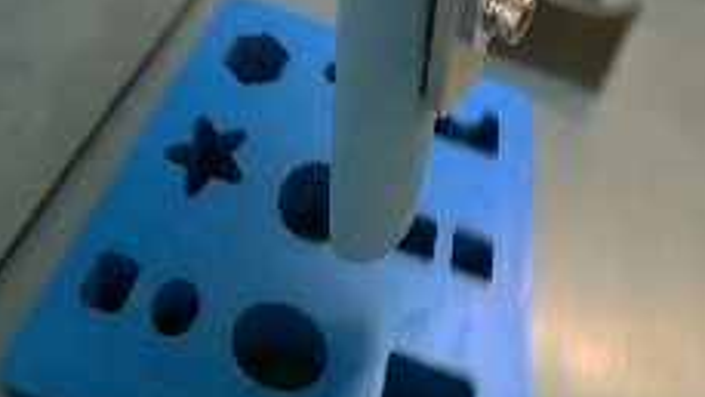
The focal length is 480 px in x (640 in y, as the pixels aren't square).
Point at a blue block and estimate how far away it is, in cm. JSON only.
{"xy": [201, 333], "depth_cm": 22.1}
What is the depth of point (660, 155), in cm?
40.3
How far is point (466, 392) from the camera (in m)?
0.231
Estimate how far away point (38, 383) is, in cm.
20.1
